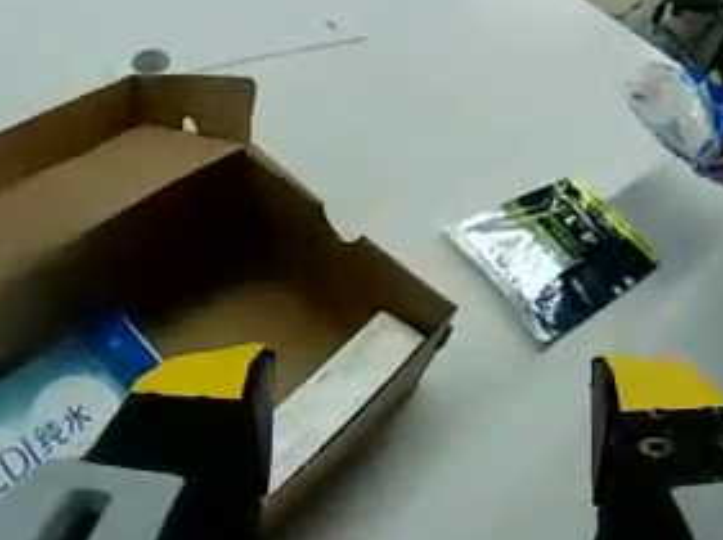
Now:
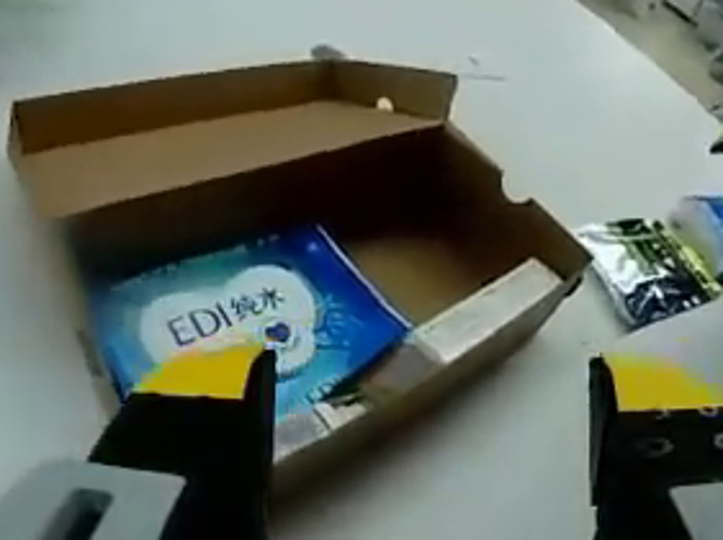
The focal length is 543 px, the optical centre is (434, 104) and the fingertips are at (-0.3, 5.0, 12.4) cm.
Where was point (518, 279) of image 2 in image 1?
[366, 344]
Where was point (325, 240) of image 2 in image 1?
[129, 330]
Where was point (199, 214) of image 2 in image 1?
out of view
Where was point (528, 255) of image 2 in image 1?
[376, 309]
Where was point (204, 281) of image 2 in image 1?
[7, 411]
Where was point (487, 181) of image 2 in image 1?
[308, 215]
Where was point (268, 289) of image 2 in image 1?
[73, 407]
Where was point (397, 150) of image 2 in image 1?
[201, 189]
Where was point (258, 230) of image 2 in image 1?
[58, 331]
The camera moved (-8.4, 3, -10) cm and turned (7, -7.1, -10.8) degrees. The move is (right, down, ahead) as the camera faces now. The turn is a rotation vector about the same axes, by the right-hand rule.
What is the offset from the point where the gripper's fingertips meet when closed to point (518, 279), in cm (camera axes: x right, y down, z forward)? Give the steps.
In image 1: (366, 344)
Lens distortion: too large to triangulate
Estimated depth: about 33.1 cm
Right of the camera: about 5.4 cm
Down from the camera: about 11.1 cm
From the fingertips = (right, down, depth) - fingertips = (5.4, 11.1, 33.1) - (-0.3, 5.0, 12.4) = (5.7, 6.1, 20.7) cm
If I closed now, would that point be between the fingertips? no
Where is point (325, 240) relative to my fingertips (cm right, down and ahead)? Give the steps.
In image 1: (129, 330)
Lens distortion: too large to triangulate
Estimated depth: about 35.0 cm
Right of the camera: about -7.3 cm
Down from the camera: about 9.1 cm
From the fingertips = (right, down, depth) - fingertips = (-7.3, 9.1, 35.0) - (-0.3, 5.0, 12.4) = (-7.0, 4.1, 22.6) cm
If I closed now, would that point be between the fingertips? no
